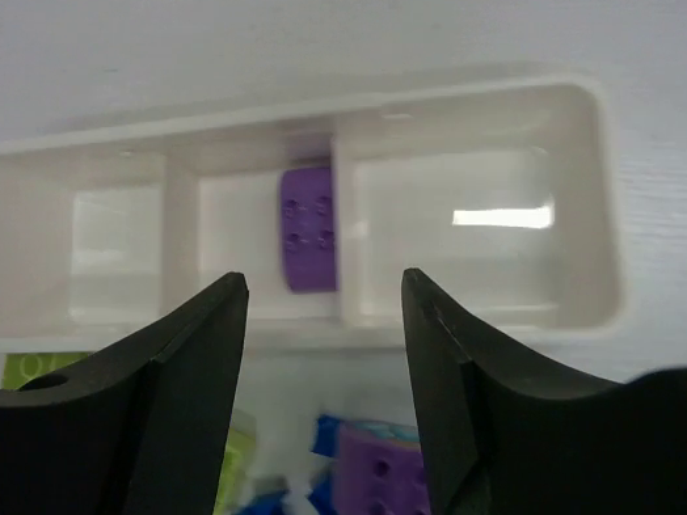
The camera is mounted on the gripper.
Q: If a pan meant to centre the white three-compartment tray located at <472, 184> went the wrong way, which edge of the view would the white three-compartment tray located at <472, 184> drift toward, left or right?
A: right
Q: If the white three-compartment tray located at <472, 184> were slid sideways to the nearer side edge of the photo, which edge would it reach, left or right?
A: right
